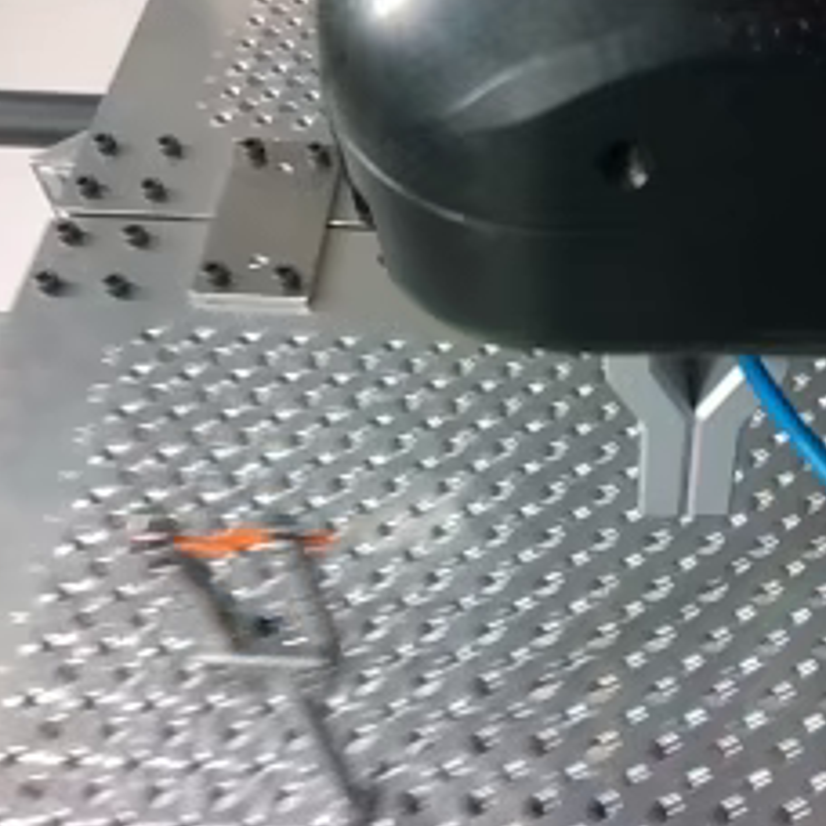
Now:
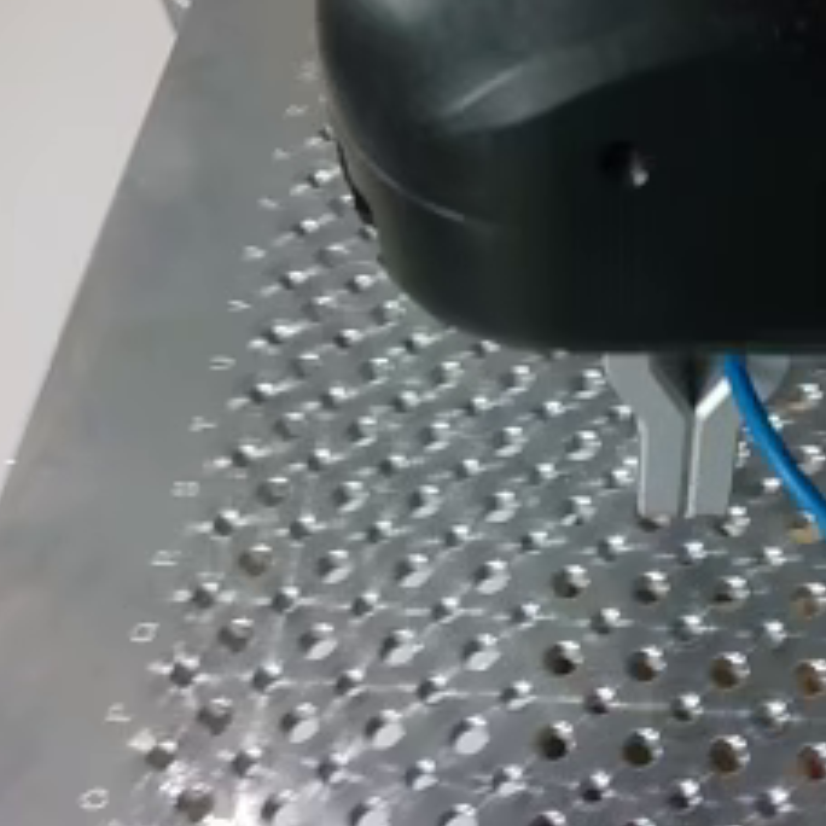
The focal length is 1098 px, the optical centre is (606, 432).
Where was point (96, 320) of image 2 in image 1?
out of view
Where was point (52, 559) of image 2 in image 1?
out of view
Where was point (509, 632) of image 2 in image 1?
out of view
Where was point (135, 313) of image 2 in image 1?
out of view
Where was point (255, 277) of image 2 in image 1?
[11, 642]
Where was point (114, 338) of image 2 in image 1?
out of view
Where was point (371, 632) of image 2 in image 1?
out of view
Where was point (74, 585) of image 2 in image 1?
out of view
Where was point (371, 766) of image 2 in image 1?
out of view
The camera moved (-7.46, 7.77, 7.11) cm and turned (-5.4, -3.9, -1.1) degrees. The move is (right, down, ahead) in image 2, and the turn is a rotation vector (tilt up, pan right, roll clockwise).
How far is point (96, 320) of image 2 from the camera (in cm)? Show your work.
Same point in image 1: out of view, so can't triangulate
Depth by eye ~ 31.9 cm
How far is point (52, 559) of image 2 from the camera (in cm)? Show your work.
Same point in image 1: out of view, so can't triangulate
Depth by eye ~ 28.2 cm
